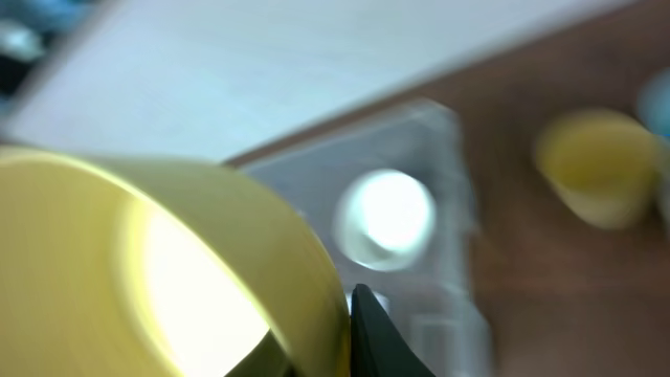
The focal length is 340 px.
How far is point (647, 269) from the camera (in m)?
0.288
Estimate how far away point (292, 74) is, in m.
0.547
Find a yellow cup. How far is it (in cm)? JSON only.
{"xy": [597, 150], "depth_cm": 28.6}
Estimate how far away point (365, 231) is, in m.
0.418
